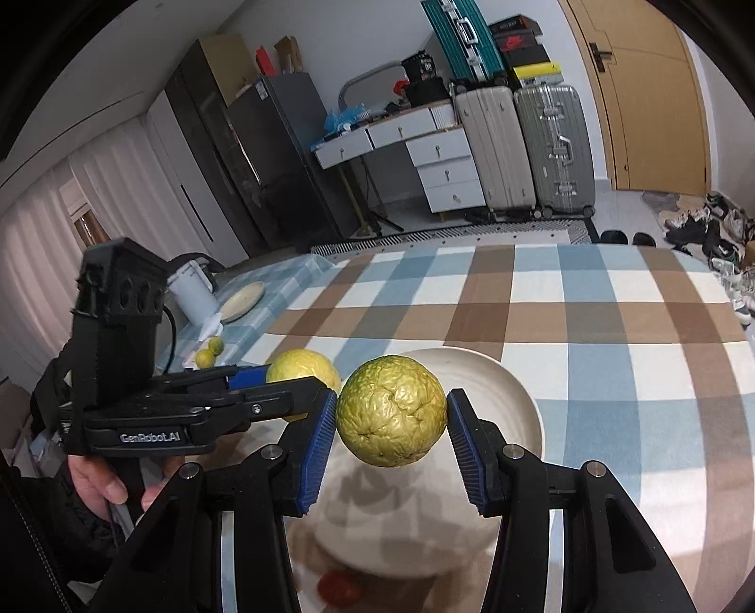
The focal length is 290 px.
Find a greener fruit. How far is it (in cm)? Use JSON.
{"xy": [391, 401], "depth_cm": 10.7}
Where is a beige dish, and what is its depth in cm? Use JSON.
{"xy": [247, 296], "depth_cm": 88.3}
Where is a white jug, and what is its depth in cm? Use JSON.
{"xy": [189, 286], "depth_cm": 90.0}
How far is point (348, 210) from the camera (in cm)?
208.4
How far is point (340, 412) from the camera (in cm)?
11.1
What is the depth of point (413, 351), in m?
0.276
